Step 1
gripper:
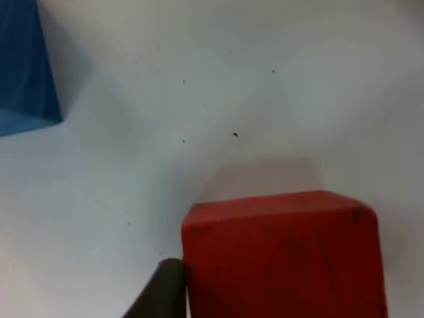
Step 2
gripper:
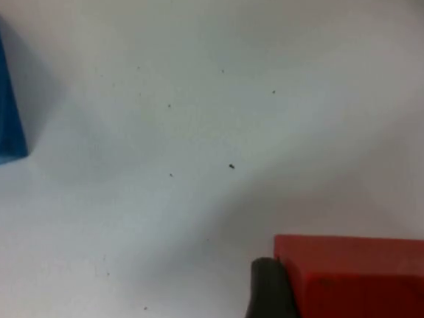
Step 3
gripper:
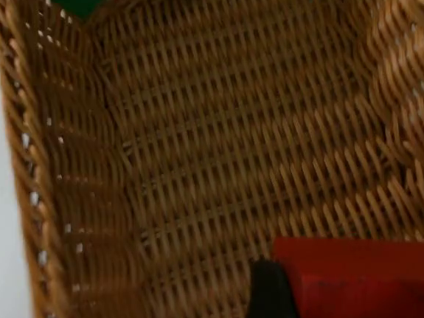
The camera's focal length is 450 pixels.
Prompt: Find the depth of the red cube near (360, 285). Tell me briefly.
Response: The camera is 9.3 cm from the red cube near (360, 285).

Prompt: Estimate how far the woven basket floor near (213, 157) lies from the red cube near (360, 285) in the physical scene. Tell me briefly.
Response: Somewhere around 14.3 cm.

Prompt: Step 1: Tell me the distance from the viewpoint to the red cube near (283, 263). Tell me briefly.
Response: Its depth is about 11.4 cm.

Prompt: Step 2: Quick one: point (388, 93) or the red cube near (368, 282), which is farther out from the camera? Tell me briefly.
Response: Point (388, 93) sits farther back.

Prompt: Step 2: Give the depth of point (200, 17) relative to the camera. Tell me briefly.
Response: It's about 14.0 cm away.

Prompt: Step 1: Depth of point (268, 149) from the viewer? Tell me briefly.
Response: Approximately 16.2 cm.

